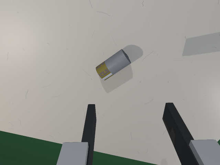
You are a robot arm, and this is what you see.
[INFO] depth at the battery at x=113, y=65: 23 centimeters
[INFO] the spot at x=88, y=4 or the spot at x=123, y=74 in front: The spot at x=88, y=4
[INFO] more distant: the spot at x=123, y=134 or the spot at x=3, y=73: The spot at x=123, y=134
